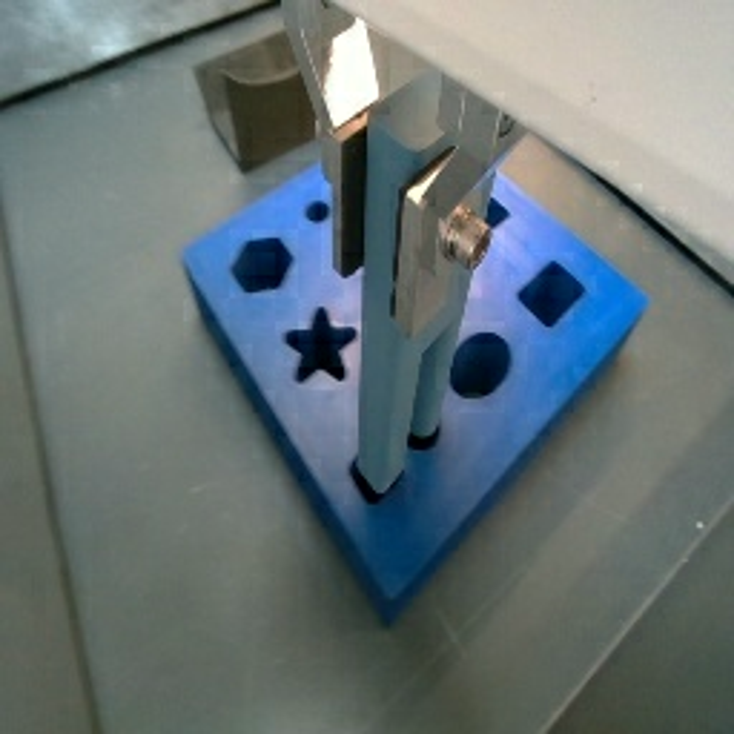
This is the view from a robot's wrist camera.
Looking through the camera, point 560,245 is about 31 centimetres away.
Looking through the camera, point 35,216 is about 41 centimetres away.
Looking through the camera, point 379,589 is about 22 centimetres away.
